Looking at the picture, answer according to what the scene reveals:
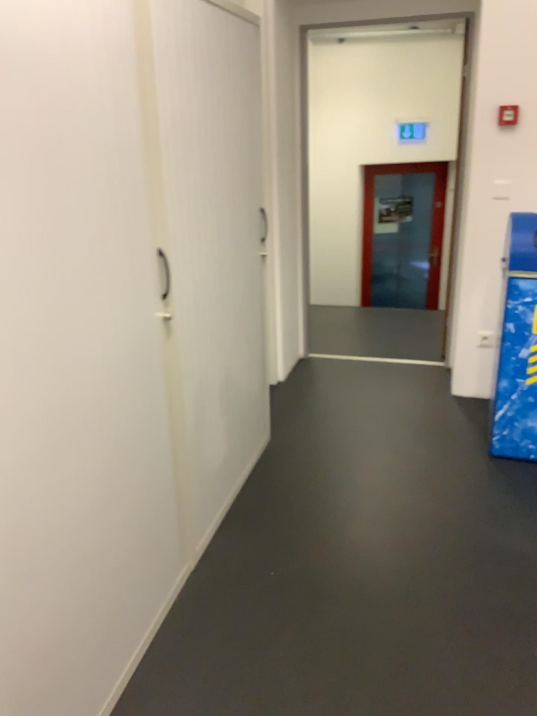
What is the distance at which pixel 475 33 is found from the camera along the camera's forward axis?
9.92 feet

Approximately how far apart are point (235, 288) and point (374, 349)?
196 centimetres

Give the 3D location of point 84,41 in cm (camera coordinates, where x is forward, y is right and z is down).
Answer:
(132, -40, -67)

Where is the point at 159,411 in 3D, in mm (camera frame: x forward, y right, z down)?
(1844, -330, 187)

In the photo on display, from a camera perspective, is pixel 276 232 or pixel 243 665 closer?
pixel 243 665

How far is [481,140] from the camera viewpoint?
3.04 metres

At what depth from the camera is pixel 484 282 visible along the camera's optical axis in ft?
10.4

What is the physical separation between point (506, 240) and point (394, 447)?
3.86 feet

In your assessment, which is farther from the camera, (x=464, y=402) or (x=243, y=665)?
(x=464, y=402)

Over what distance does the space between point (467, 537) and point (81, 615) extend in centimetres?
145

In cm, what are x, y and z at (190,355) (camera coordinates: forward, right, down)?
(206, -26, 2)

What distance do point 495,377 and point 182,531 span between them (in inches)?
59.7

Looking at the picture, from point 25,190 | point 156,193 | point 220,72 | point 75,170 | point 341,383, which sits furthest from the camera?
point 341,383

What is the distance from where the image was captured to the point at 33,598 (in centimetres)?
127

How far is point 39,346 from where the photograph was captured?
1.22m

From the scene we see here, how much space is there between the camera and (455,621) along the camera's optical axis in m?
1.87

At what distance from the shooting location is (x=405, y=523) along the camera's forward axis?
7.75 ft

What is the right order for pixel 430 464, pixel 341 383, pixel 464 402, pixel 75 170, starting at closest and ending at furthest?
pixel 75 170
pixel 430 464
pixel 464 402
pixel 341 383

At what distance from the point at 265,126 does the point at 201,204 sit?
139 cm

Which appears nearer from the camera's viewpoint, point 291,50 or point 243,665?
point 243,665

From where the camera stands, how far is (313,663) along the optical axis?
5.73 ft

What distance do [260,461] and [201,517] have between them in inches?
25.5

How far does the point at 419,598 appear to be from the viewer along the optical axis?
77.6 inches
